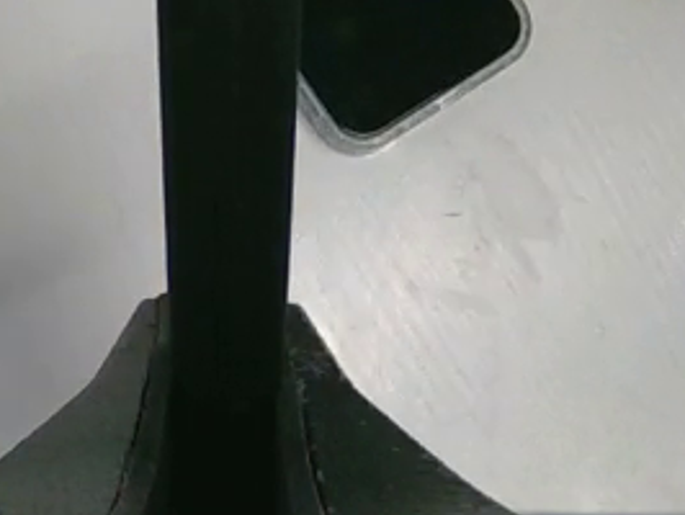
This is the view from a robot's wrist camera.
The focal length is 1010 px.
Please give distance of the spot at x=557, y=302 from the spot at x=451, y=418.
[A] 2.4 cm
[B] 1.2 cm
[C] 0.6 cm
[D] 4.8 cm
D
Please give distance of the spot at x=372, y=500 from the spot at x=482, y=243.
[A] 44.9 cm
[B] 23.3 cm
B
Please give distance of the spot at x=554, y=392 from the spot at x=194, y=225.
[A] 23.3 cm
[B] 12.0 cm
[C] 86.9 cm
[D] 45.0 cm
A
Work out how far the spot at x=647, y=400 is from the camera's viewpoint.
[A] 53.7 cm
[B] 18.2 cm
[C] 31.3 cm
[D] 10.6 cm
C
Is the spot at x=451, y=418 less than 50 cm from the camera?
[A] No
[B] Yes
B
